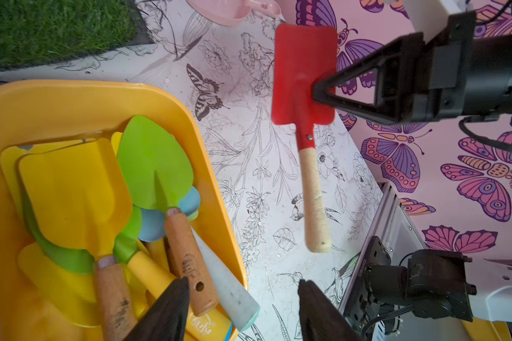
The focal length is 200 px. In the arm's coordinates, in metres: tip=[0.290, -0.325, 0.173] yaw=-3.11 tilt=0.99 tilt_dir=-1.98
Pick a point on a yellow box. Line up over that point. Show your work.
Yellow box: at (31, 111)
Going straight down, the gripper lands at: (165, 277)
Gap right in the image ≈ -0.130 m
Gap up in the image ≈ 0.118 m
Image right, in the arm's axes = (cos(yaw), sin(yaw)) = (cos(-3.11), sin(-3.11)) = (-1.000, -0.032)
Image up, in the arm's axes = (-sin(yaw), cos(yaw)) = (0.032, -1.000)
Move = gap right × image right + gap up × image up = -0.130 × (-1.000, -0.032) + 0.118 × (0.032, -1.000) = (0.134, -0.114) m
Goal = tip + move = (0.290, -0.325) + (0.134, -0.114) = (0.424, -0.439) m
Distance to move = √(0.134² + (-0.114)²) = 0.176 m
Already lined up (within 0.02 m)? 0.176 ≥ 0.02, so no
